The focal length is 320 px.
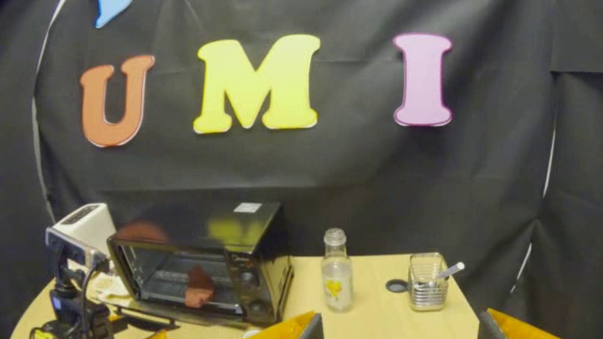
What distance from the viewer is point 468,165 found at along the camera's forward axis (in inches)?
30.14

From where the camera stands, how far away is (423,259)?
1.883 feet

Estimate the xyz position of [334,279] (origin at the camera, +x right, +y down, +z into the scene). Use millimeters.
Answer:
(53, 228, 528)

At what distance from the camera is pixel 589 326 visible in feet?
1.39

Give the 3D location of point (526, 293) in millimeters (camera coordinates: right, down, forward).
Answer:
(721, 468, 734)

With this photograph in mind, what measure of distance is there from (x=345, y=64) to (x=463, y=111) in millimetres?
355

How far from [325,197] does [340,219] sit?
82 millimetres

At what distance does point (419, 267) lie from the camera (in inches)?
21.78

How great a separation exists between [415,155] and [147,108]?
30.67 inches

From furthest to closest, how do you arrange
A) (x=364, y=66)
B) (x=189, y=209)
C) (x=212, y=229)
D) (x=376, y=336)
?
1. (x=364, y=66)
2. (x=189, y=209)
3. (x=212, y=229)
4. (x=376, y=336)

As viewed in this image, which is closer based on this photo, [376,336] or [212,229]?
[376,336]

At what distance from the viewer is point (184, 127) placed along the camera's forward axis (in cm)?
81.6

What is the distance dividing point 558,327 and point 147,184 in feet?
4.21

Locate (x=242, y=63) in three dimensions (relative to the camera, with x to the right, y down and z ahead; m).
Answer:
(-0.183, -0.331, 0.811)

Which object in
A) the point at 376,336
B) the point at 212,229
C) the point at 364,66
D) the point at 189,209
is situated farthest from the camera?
the point at 364,66

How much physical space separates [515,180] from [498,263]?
1.067ft

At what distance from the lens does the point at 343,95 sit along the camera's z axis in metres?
0.79

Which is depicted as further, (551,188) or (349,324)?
(551,188)

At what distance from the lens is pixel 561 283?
0.58 m

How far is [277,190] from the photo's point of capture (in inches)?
33.53

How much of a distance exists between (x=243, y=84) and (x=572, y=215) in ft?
3.31

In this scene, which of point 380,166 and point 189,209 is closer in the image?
point 189,209

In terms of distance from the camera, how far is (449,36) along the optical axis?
0.71 meters
